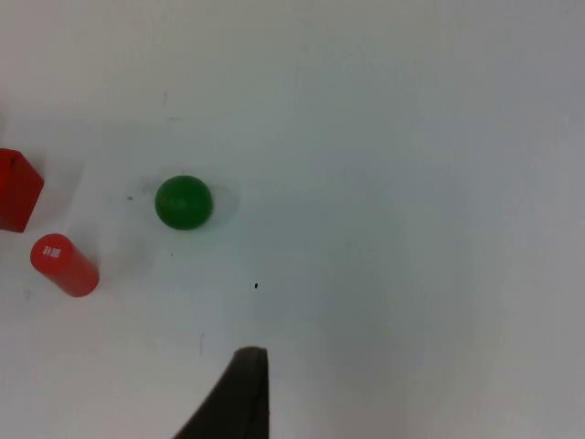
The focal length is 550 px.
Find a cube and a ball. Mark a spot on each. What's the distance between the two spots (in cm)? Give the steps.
Cube: pixel (16, 189), depth ≈ 43.9 cm
Ball: pixel (184, 202), depth ≈ 43.1 cm
Offset across the image ≈ 13.2 cm
Depth offset = 43.9 - 43.1 = 0.8 cm
Straight-line distance = √(offset across the image² + depth offset²) = √(13.2² + 0.8²) = 13.2 cm
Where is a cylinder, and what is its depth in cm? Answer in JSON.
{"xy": [64, 265], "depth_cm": 38.4}
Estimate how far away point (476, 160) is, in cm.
49.0
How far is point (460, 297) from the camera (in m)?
0.438
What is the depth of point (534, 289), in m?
0.441
